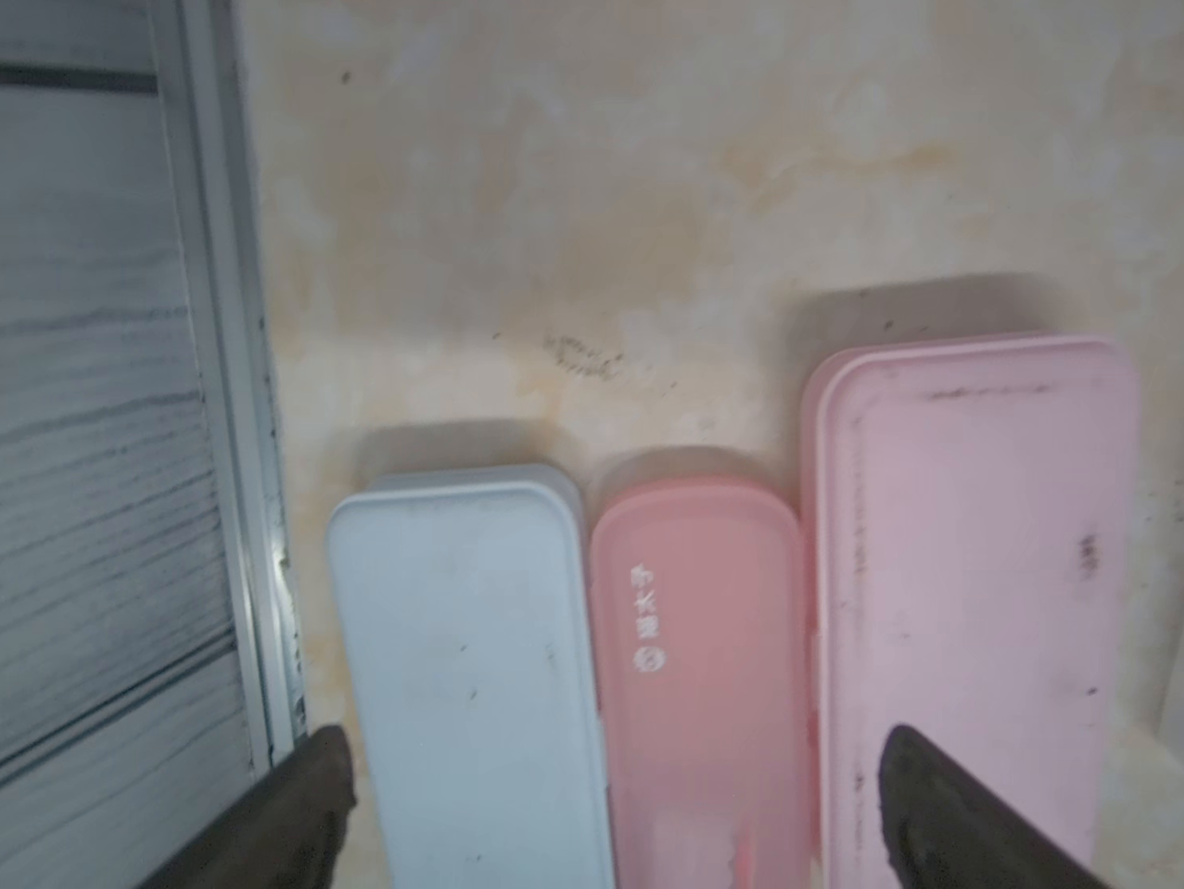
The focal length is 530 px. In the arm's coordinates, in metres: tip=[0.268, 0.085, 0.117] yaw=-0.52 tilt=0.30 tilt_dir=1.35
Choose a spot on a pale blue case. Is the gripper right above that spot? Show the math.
Pale blue case: pixel (468, 678)
Spot straight below the gripper: (621, 536)
Offset right in the image ≈ -0.055 m
Offset up in the image ≈ -0.049 m
Image right, in the arm's axes = (cos(yaw), sin(yaw)) = (cos(-0.52), sin(-0.52)) = (0.868, -0.497)
Image up, in the arm's axes = (-sin(yaw), cos(yaw)) = (0.497, 0.868)
Move = offset right × image right + offset up × image up = -0.055 × (0.868, -0.497) + (-0.049) × (0.497, 0.868) = (-0.072, -0.015) m
New position = tip + move = (0.268, 0.085) + (-0.072, -0.015) = (0.196, 0.070) m
Length of the move = √((-0.072)² + (-0.015)²) = 0.074 m
Lined up (within 0.02 m)? 0.074 ≥ 0.02, so no
